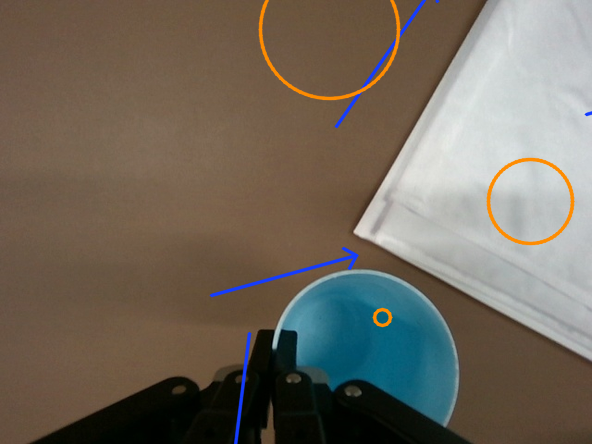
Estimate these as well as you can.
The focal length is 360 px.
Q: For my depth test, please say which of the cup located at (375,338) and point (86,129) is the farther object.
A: point (86,129)
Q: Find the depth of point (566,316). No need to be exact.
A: 12 inches
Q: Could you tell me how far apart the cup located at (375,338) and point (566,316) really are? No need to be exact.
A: 8 inches
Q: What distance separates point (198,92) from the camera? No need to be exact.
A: 12 inches
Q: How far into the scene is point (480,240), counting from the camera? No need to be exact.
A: 12 inches
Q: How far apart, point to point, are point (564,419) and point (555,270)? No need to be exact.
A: 6 inches
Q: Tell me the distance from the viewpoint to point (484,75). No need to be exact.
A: 11 inches
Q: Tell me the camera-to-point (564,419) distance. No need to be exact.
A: 13 inches
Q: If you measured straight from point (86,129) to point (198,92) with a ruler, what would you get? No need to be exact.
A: 4 inches
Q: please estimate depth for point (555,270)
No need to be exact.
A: 12 inches
